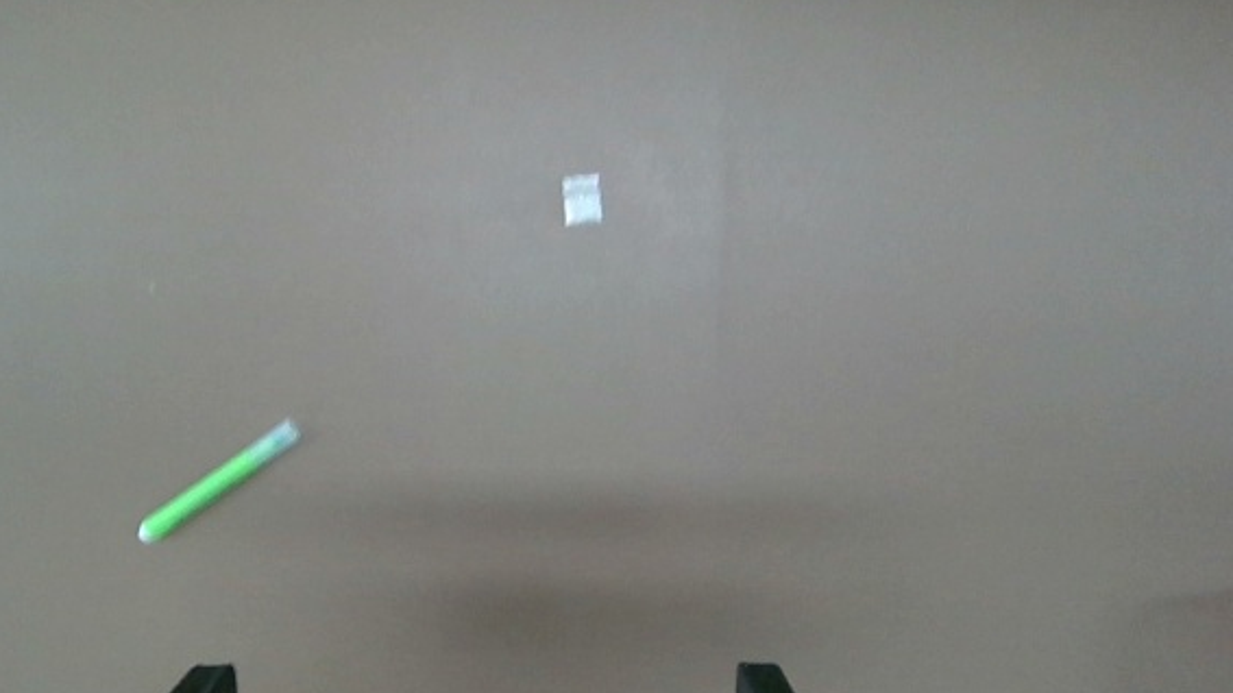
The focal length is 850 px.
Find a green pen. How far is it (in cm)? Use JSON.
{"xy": [282, 439], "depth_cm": 57.9}
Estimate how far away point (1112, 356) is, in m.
0.535
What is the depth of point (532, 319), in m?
0.563
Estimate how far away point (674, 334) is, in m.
0.556
